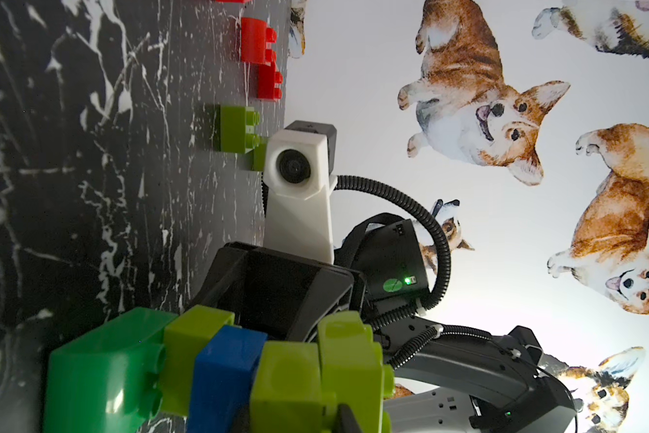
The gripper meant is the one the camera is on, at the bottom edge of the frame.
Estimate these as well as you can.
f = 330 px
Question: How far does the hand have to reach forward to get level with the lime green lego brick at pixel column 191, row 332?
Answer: 27 mm

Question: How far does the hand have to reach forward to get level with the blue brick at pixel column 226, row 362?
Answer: 13 mm

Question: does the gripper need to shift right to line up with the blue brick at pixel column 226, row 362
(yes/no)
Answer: No

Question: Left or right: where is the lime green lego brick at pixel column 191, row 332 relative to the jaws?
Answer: Left

